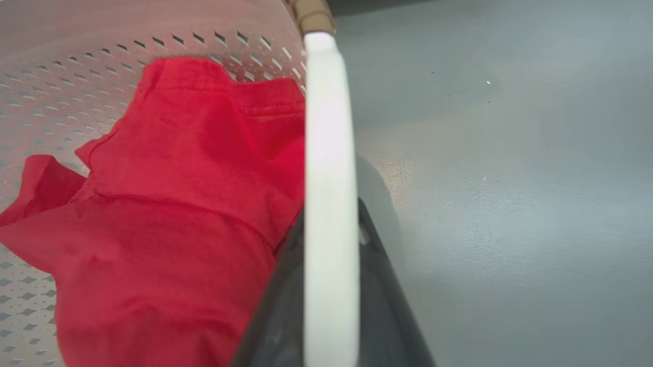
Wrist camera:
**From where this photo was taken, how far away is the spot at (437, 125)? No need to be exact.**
Approx. 0.22 m

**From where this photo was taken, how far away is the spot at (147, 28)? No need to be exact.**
Approx. 0.19 m

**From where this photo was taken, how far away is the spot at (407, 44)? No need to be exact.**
Approx. 0.23 m

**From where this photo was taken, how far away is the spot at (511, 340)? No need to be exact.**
Approx. 0.18 m

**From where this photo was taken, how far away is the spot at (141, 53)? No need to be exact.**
Approx. 0.20 m

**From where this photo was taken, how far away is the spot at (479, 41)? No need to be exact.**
Approx. 0.22 m

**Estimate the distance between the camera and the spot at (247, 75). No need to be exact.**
Approx. 0.20 m

